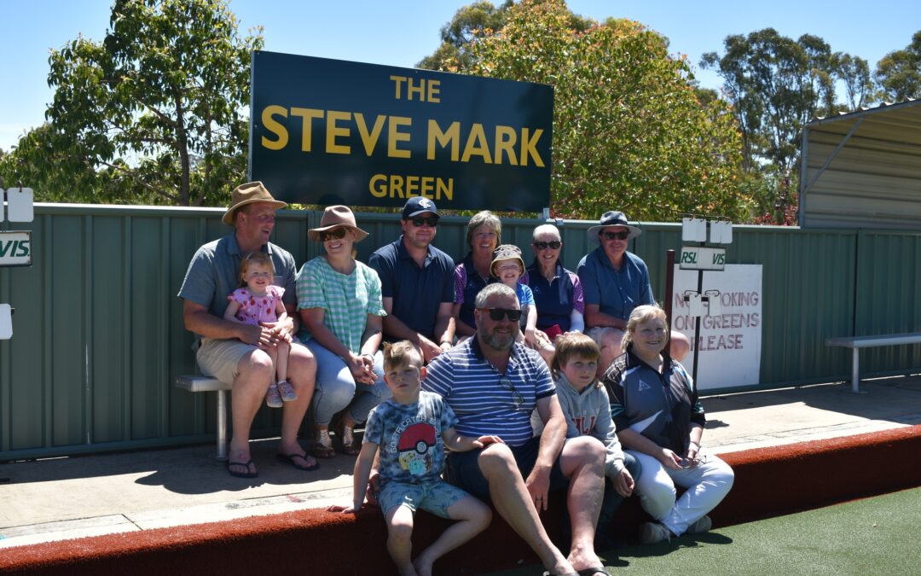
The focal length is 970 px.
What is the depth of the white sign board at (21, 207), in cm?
550.4
